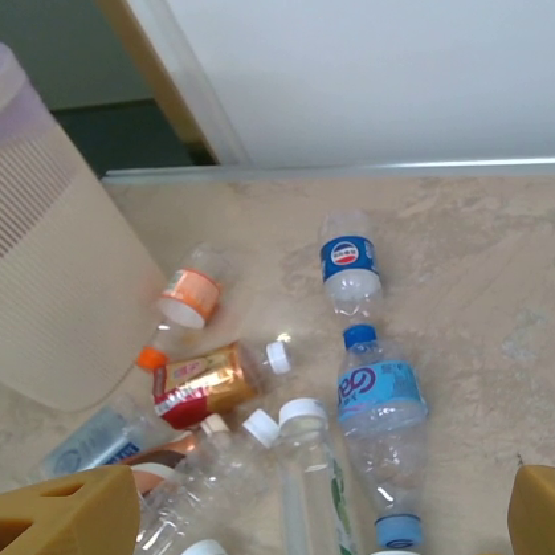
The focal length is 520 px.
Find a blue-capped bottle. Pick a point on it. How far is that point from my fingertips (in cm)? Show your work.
Where the fingertips would meet: at (323, 489), depth ≈ 9.4 cm
Blue-capped bottle: at (383, 411), depth ≈ 40.8 cm
Ahead = object depth - fingertip depth = 40.8 - 9.4 = 31.4 cm
Right of the fingertips ≈ 4.9 cm
Down from the fingertips ≈ 5.2 cm
Distance = √(ahead² + right² + down²) = √(31.4² + 4.9² + 5.2²) = 32.2 cm
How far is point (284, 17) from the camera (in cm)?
64.5
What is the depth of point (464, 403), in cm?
43.9
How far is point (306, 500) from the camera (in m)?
0.386
